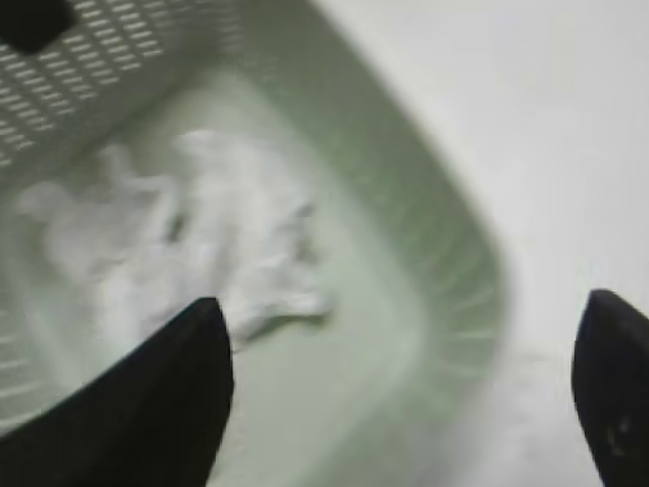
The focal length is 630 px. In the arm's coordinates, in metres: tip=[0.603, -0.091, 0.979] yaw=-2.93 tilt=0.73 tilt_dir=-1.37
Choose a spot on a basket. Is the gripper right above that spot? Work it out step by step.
Basket: at (193, 37)
Going straight down, the gripper lands at: (399, 388)
Offset right in the image ≈ -0.111 m
Offset up in the image ≈ 0.188 m
Image right, in the arm's axes = (cos(yaw), sin(yaw)) = (cos(-2.93), sin(-2.93)) = (-0.978, -0.210)
Image up, in the arm's axes = (-sin(yaw), cos(yaw)) = (0.210, -0.978)
Move = offset right * image right + offset up * image up = -0.111 * (-0.978, -0.210) + 0.188 * (0.210, -0.978) = (0.148, -0.161) m
Target = tip + move = (0.603, -0.091) + (0.148, -0.161) = (0.751, -0.252) m
Distance to move = sqrt(0.148^2 + (-0.161)^2) = 0.219 m
Lined up (within 0.02 m)? 0.219 >= 0.02, so no
